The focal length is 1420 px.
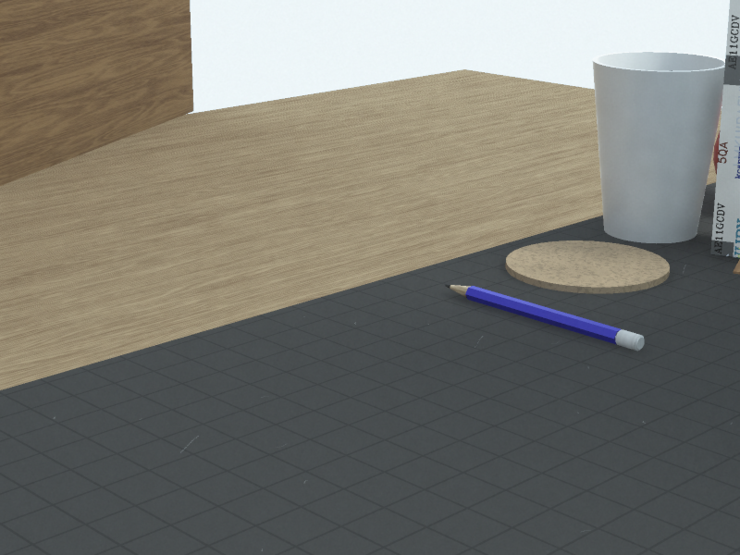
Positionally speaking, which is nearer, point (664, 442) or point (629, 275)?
point (664, 442)

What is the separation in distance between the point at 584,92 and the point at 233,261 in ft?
10.102

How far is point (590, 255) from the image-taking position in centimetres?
87.2

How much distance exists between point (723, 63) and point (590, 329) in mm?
260

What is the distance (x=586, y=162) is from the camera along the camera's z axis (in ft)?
17.090

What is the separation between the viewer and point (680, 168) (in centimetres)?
89.4

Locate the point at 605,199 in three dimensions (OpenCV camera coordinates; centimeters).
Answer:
(15.4, -5.1, 92.8)

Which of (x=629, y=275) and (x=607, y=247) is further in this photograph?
(x=607, y=247)

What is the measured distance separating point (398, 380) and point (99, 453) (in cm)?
15.4

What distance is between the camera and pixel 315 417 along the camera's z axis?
25.16 inches

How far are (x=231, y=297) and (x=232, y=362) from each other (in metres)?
2.986

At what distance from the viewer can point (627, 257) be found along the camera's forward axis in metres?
0.868

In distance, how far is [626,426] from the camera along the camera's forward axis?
2.065 ft

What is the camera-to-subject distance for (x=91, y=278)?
3.831m

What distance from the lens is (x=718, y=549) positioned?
0.521 metres

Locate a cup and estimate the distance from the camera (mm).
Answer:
(656, 141), 886 mm

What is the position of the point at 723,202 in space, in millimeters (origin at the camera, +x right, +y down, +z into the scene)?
(217, -46, 870)

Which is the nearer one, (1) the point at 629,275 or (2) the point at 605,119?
(1) the point at 629,275
